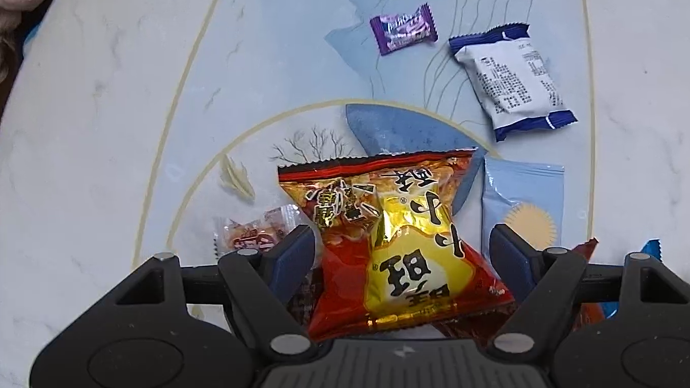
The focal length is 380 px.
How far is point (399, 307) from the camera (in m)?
0.155
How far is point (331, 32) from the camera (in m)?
0.250
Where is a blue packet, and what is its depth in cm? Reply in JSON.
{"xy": [513, 85], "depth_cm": 23.7}
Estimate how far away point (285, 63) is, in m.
0.239
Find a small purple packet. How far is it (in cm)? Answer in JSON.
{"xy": [394, 32], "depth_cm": 24.8}
